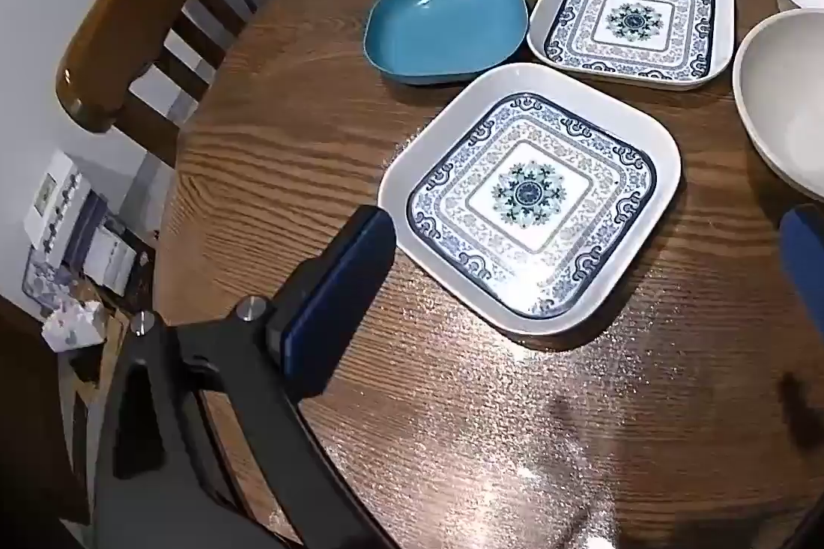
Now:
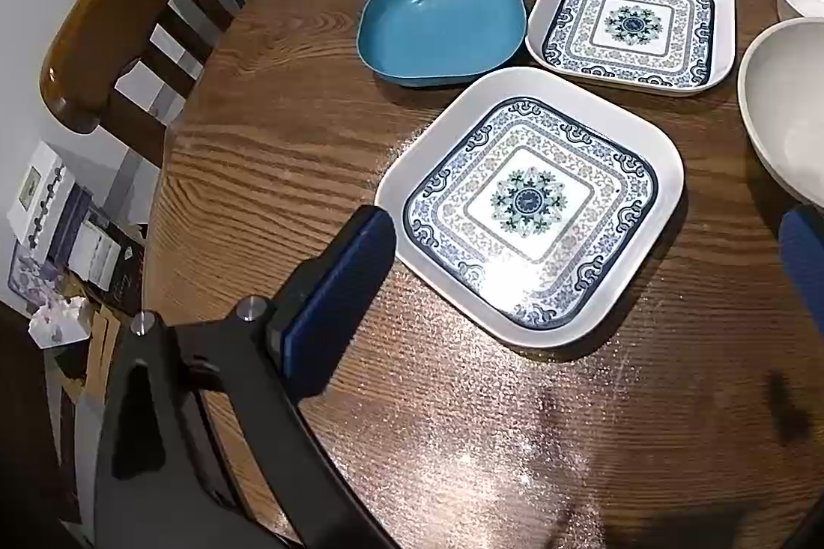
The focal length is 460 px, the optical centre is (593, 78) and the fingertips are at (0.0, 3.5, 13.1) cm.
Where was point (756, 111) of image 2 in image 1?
[753, 102]
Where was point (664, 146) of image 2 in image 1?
[662, 138]
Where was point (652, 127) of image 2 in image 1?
[651, 120]
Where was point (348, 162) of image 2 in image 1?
[355, 159]
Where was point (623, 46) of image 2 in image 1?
[624, 42]
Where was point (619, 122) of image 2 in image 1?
[618, 116]
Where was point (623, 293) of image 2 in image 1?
[619, 283]
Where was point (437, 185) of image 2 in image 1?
[440, 179]
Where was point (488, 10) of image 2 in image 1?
[491, 10]
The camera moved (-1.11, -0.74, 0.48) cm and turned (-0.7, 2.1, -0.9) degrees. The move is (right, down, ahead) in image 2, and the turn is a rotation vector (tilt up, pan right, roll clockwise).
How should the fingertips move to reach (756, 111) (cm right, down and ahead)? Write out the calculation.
Match in image 1: (753, 102)
Lens distortion: small
Without the rotation = (753, 102) rotated by (0.7, -2.1, 0.9) degrees = (734, 98)
Disparity in x = 734 - 756 = -22 px
Pixels from centre = 734 - 593 = 141 px
Depth = (focal length * move right - pixels from centre * move ahead) / disparity = (460 * (-1.11) - 141 * 0.48) / (-22) = (-510.6 - 67.68) / (-22) = -578.28 / (-22) = 26.3 cm
Right of the camera ≈ 9.8 cm
Down from the camera ≈ 2.0 cm
Offset = (right, down, depth) - fingertips = (9.8, 2.0, 26.3) - (0.0, 3.5, 13.1) = (9.8, -1.5, 13.2) cm
Between the fingers? no
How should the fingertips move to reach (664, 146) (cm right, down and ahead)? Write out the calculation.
Match in image 1: (662, 138)
Lens distortion: small
Without the rotation = (662, 138) rotated by (0.7, -2.1, 0.9) degrees = (644, 133)
Disparity in x = 644 - 664 = -20 px
Pixels from centre = 644 - 593 = 51 px
Depth = (focal length * move right - pixels from centre * move ahead) / disparity = (460 * (-1.11) - 51 * 0.48) / (-20) = (-510.6 - 24.48) / (-20) = -535.08 / (-20) = 26.8 cm
Right of the camera = (x - centre x) * depth / focal length = (664 - 593) * 26.8 / 460 = 4.1 cm
Down from the camera = (y - centre y) * depth / focal length = (146 - 78) * 26.8 / 460 = 4.0 cm
Offset = (right, down, depth) - fingertips = (4.1, 4.0, 26.8) - (0.0, 3.5, 13.1) = (4.1, 0.5, 13.7) cm
Between the fingers? no
